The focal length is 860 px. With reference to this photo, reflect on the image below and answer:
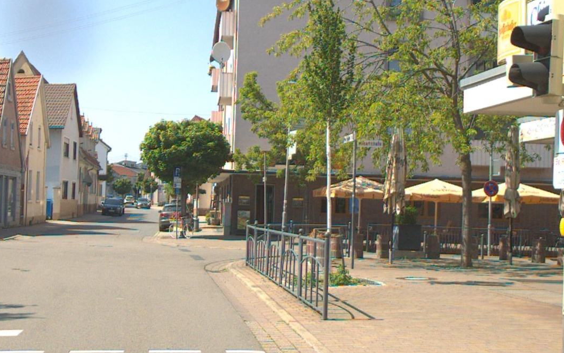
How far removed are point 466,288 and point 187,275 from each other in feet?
19.7

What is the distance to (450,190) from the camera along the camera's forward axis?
113 ft

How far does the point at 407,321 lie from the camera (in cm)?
1050

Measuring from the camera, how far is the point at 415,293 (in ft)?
44.9

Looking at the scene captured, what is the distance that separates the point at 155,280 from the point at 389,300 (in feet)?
18.0

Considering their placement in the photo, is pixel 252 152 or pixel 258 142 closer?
pixel 252 152

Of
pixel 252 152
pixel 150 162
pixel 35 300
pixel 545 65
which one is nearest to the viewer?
pixel 545 65

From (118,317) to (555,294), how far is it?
22.9ft

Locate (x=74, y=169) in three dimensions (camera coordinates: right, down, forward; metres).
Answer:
(-15.23, -0.51, 62.26)

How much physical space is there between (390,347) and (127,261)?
44.4ft

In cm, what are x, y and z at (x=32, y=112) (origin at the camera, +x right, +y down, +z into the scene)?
(-1309, -320, 4438)

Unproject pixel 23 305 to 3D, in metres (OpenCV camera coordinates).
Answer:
(-3.77, 1.79, 12.25)

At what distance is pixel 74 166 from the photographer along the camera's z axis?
6257cm

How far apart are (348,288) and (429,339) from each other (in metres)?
5.20

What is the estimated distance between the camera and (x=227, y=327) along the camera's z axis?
9926mm

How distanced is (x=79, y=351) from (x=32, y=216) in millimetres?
39224

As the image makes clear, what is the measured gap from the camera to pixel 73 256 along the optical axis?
73.2ft

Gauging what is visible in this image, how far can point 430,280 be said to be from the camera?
1607 centimetres

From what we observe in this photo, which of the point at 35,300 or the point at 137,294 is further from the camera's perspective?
the point at 137,294

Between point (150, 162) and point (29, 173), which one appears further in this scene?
point (29, 173)

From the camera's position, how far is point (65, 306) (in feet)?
39.3

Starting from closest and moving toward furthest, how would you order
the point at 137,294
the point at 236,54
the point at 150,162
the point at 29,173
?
the point at 137,294, the point at 150,162, the point at 236,54, the point at 29,173

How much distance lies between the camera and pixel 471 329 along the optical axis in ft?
32.6
